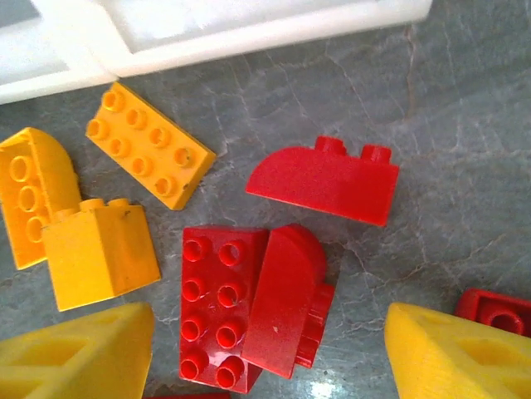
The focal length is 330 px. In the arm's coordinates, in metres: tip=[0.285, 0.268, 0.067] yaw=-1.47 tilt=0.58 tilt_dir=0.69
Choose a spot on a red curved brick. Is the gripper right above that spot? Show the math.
Red curved brick: pixel (285, 303)
Going straight down, the gripper lands at: (286, 303)
Error right in the picture ≈ 0.000 m
Error up in the picture ≈ 0.000 m
Picture right, in the arm's axes = (cos(yaw), sin(yaw)) = (cos(-1.47), sin(-1.47)) = (0.101, -0.995)
Picture up, in the arm's axes = (-sin(yaw), cos(yaw)) = (0.995, 0.101)
Move = error right × picture right + error up × picture up = 0.000 × (0.101, -0.995) + 0.000 × (0.995, 0.101) = (0.000, 0.000) m
Target = tip + move = (0.285, 0.268) + (0.000, 0.000) = (0.285, 0.268) m
Distance to move = √(0.000² + 0.000²) = 0.000 m
Lined up (within 0.02 m)? 0.000 < 0.02, so yes
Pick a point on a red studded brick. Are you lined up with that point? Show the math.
Red studded brick: pixel (217, 317)
Going straight down, the gripper lands at: (286, 303)
Error right in the picture ≈ -0.032 m
Error up in the picture ≈ -0.012 m
Picture right, in the arm's axes = (cos(yaw), sin(yaw)) = (cos(-1.47), sin(-1.47)) = (0.101, -0.995)
Picture up, in the arm's axes = (-sin(yaw), cos(yaw)) = (0.995, 0.101)
Move = error right × picture right + error up × picture up = -0.032 × (0.101, -0.995) + (-0.012) × (0.995, 0.101) = (-0.015, 0.031) m
Target = tip + move = (0.285, 0.268) + (-0.015, 0.031) = (0.270, 0.299) m
Distance to move = √((-0.015)² + 0.031²) = 0.034 m
Lined up (within 0.02 m)? 0.034 ≥ 0.02, so no
